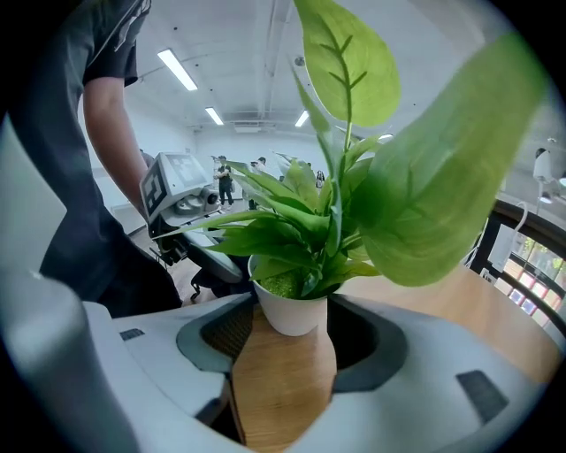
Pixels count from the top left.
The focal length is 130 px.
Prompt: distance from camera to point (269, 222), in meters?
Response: Estimated at 0.111 m.

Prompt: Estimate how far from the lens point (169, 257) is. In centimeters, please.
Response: I'd say 16.4 cm.

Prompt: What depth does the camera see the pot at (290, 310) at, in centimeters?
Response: Maybe 11.9 cm.

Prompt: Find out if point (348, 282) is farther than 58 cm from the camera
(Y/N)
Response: N.

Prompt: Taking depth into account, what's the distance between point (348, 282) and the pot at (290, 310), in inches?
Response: The distance is about 7.0 in.

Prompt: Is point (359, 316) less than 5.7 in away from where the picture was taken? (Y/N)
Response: Y.

